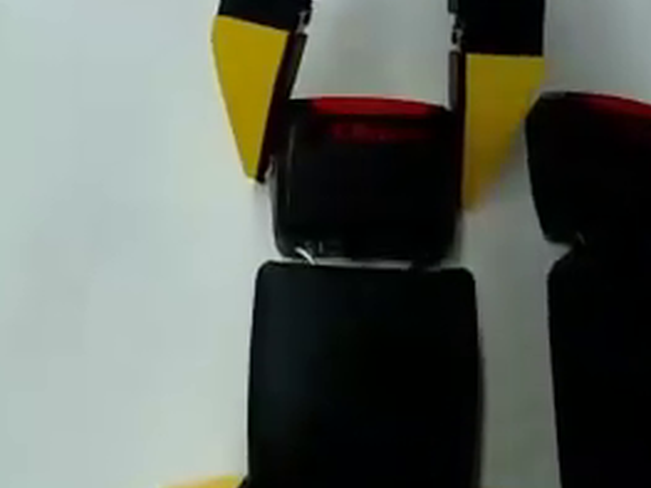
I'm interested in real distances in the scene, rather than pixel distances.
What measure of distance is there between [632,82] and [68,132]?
22.8 centimetres

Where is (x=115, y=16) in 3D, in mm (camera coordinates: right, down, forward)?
(-92, -98, 199)

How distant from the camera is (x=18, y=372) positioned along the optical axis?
14.2cm

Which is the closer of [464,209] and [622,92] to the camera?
[464,209]

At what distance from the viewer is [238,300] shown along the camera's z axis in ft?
0.498

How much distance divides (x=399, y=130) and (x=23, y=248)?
129mm

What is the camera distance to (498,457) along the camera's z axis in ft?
0.439

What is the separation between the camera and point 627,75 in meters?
0.188

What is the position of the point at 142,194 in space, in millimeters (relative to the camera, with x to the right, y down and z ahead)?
(-61, -16, 166)

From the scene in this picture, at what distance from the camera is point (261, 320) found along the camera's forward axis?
0.120m

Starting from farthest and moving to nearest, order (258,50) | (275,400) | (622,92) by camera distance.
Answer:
(622,92)
(258,50)
(275,400)

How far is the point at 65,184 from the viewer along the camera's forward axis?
0.167 meters

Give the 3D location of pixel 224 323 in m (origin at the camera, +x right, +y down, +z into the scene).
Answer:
(-0.030, 0.023, 0.149)

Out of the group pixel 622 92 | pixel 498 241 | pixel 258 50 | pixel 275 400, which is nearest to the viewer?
pixel 275 400

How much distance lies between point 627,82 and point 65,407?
24.1 cm

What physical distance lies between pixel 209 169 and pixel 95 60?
77 millimetres

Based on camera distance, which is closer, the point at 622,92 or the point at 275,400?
the point at 275,400

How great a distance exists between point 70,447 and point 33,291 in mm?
52

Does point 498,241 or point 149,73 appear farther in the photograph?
point 149,73

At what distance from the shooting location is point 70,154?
0.172 metres

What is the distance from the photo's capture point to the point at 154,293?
0.153 meters

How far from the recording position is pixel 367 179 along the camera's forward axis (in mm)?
142

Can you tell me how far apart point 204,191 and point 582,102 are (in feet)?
0.403
